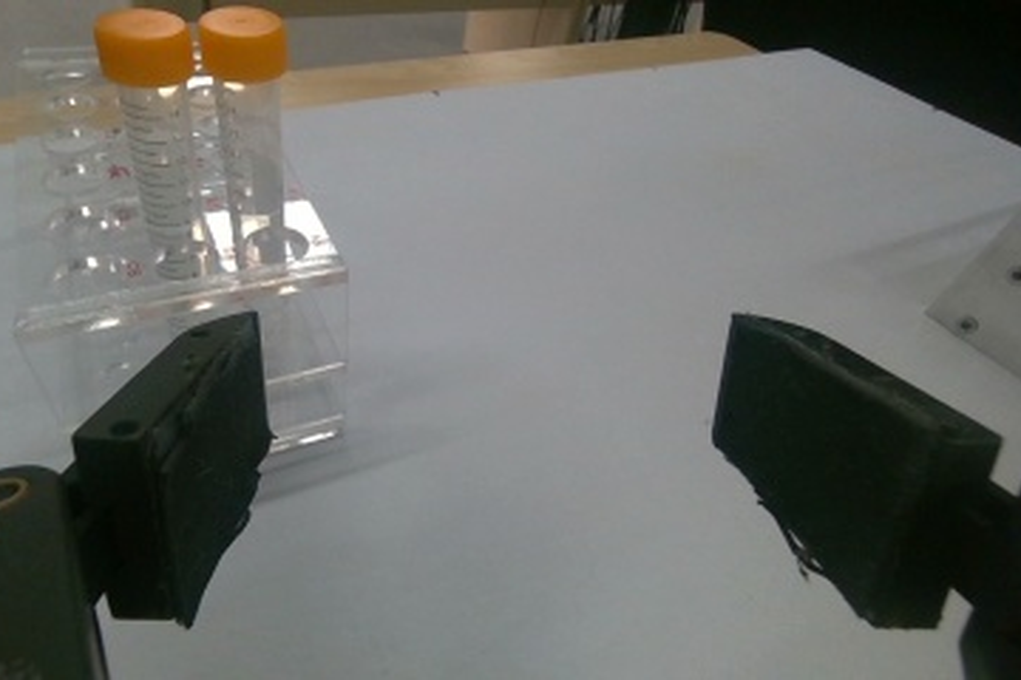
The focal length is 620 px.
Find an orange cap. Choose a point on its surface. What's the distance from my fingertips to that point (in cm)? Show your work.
Where the fingertips would meet: pixel (482, 350), depth ≈ 11.2 cm
Orange cap: pixel (143, 35), depth ≈ 13.6 cm
Forward = object depth − fingertip depth = 13.6 − 11.2 = 2.4 cm
Right of the fingertips ≈ -7.3 cm
Down from the fingertips ≈ -7.0 cm
Straight-line distance = √(forward² + right² + down²) = √(2.4² + (-7.3)² + (-7.0)²) = 10.4 cm
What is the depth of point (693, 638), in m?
0.18
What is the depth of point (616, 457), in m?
0.22
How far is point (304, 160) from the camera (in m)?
0.34
